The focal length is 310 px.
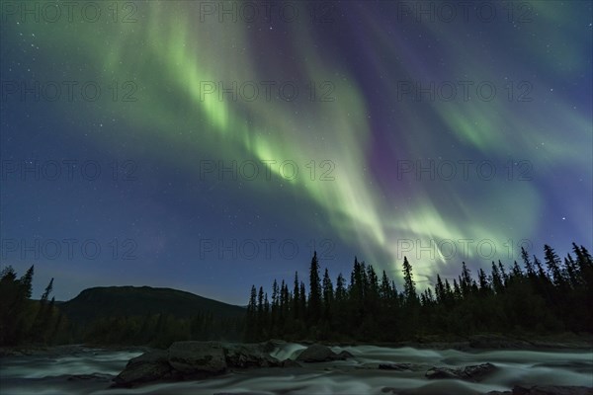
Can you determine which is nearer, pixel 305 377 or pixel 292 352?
pixel 305 377

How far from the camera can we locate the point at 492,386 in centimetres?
1488

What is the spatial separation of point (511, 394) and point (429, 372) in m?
6.64

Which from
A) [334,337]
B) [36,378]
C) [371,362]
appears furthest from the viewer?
[334,337]

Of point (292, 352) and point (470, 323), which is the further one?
point (470, 323)

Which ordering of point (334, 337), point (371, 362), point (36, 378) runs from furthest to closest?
point (334, 337) → point (371, 362) → point (36, 378)

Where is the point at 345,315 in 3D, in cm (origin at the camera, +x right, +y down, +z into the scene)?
(1263, 3050, 7888)

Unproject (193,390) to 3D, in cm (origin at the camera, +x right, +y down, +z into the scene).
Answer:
(-459, 858, 1357)

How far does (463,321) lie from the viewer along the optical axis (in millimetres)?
76812

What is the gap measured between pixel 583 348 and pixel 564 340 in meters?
13.2

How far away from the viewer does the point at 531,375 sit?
1833cm

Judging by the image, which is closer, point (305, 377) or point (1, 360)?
point (305, 377)

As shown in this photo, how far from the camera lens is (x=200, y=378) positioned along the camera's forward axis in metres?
16.4

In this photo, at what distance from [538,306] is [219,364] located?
81.8 metres

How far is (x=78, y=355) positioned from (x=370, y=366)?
59.1 m

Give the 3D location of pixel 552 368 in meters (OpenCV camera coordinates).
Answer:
(18.16, 12.14, 21.62)

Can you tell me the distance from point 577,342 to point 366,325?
38.1m

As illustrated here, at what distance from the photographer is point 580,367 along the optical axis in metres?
21.9

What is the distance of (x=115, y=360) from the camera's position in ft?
136

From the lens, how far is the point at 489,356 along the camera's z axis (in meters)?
32.1

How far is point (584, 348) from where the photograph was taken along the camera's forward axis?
136 feet

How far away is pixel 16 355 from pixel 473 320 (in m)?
102

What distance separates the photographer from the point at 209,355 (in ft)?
59.6
